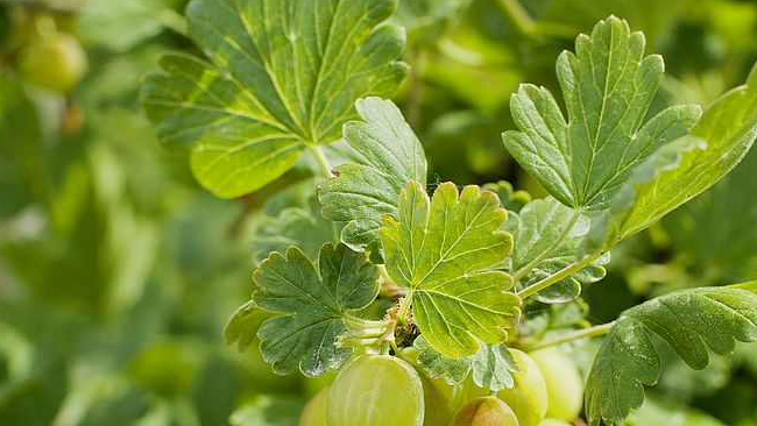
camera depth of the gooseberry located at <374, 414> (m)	0.275
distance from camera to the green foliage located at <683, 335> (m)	0.296
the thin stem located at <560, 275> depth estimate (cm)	29.1
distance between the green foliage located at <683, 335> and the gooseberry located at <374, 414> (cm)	5.9
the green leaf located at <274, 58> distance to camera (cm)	33.0
